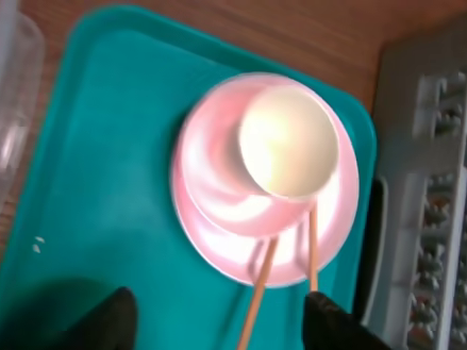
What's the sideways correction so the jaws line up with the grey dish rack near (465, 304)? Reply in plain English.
About 27.5 centimeters right.
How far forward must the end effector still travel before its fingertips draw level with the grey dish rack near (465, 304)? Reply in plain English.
Still 21.6 centimeters.
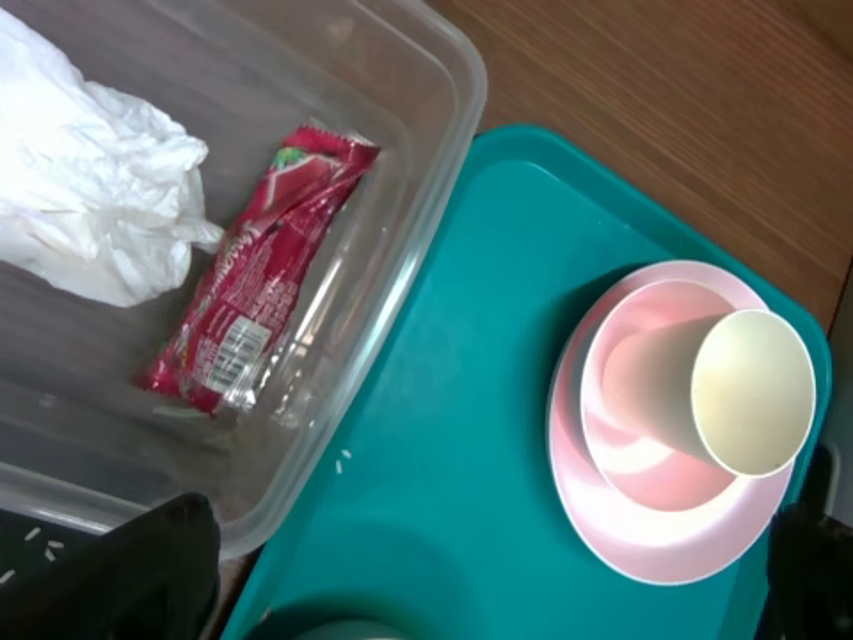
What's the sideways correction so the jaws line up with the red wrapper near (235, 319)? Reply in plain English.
About 10.9 centimeters left.
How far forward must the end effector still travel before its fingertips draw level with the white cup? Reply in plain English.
Still 14.7 centimeters.
